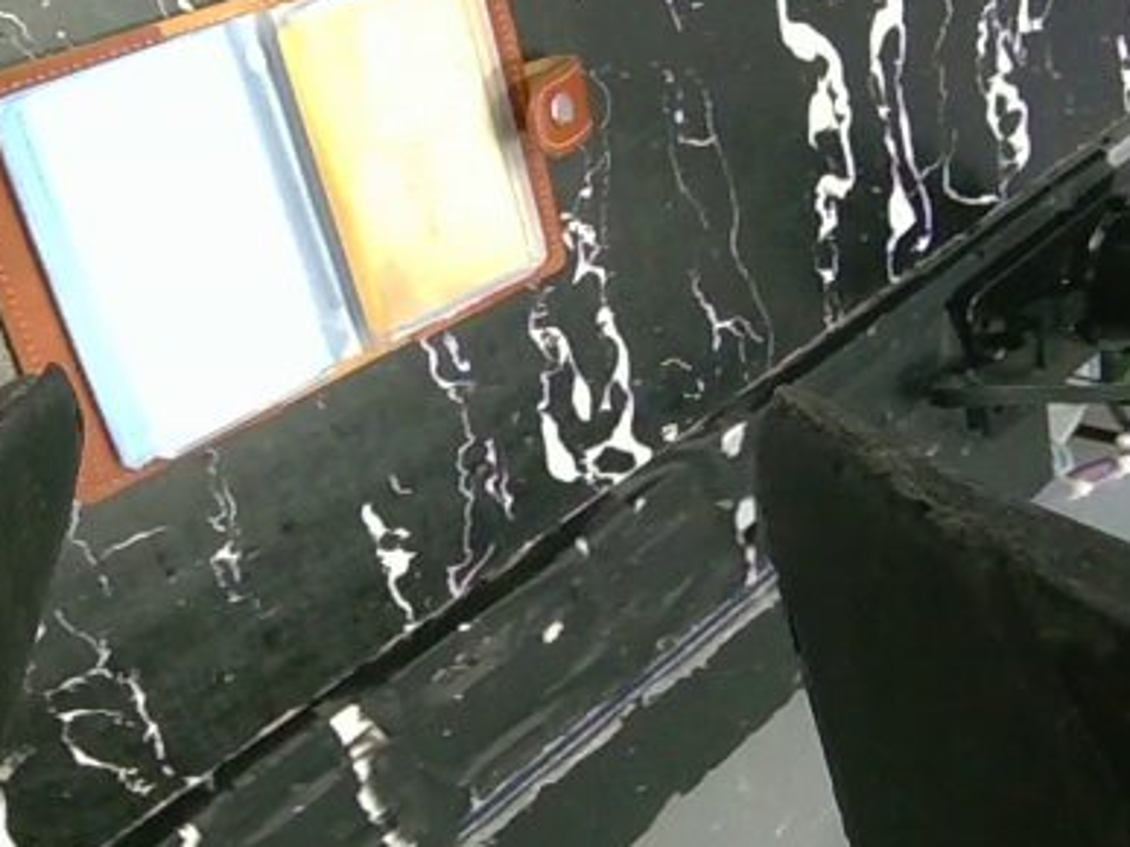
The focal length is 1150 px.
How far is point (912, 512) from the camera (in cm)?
10.1
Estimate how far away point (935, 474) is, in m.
0.107
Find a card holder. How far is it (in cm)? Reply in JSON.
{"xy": [235, 200], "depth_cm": 28.4}
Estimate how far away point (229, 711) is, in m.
0.312
